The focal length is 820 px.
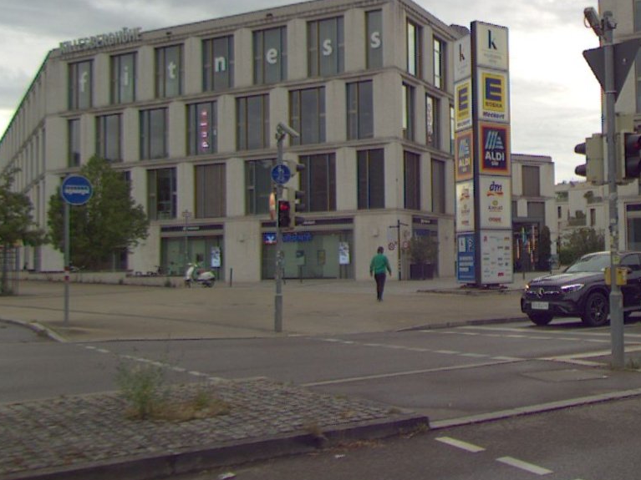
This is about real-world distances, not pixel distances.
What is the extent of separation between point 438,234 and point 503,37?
23.5 m

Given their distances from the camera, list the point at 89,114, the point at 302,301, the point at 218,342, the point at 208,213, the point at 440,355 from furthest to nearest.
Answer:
1. the point at 89,114
2. the point at 208,213
3. the point at 302,301
4. the point at 218,342
5. the point at 440,355

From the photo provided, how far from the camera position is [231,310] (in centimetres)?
2006

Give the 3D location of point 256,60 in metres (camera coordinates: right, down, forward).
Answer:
(-3.89, -11.09, 53.92)

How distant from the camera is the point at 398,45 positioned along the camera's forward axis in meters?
47.9

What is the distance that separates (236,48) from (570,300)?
40.5 meters

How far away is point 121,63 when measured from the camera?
60001 millimetres

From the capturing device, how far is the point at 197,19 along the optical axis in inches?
2202

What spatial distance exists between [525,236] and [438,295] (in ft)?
152

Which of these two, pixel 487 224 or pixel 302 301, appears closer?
pixel 302 301

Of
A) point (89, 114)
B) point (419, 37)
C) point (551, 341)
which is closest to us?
point (551, 341)

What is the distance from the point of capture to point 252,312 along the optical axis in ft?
63.8

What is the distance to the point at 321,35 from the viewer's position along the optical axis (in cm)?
5034

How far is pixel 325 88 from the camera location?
164 feet

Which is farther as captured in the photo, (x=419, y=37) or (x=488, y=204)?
(x=419, y=37)

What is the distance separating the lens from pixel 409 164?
50.1m

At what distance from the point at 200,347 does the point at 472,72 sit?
20.0m

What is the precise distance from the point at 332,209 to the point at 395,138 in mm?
5665

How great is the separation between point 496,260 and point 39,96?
46955mm

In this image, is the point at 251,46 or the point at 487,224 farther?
the point at 251,46

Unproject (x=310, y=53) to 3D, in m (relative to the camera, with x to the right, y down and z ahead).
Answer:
(-0.52, -11.02, 51.10)

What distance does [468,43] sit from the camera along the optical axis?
97.2ft

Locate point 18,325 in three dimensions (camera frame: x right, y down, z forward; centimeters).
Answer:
(-570, 157, 1731)
